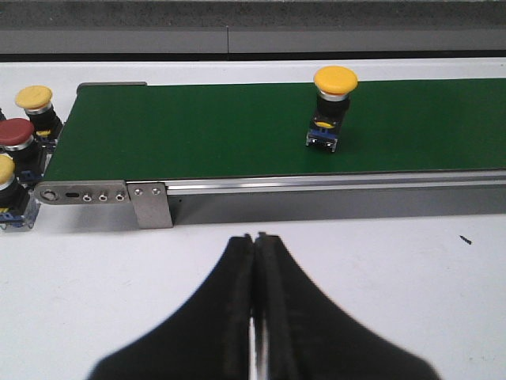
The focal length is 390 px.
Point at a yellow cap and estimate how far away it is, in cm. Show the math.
Position in the image: (333, 79)
Edge pixels: (314, 80), (357, 80)
Span in the image = 357 - 314 = 43 px
True span ~ 3.7 cm
Depth = focal length * true span / span in the image = 390 * 3.7 / 43 = 33.6 cm
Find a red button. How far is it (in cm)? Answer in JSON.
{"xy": [16, 131], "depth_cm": 38.3}
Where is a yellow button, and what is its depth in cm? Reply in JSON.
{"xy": [5, 161], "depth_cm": 35.5}
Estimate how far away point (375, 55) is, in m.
0.63
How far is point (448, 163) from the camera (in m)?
0.37
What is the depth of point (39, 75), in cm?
57.5
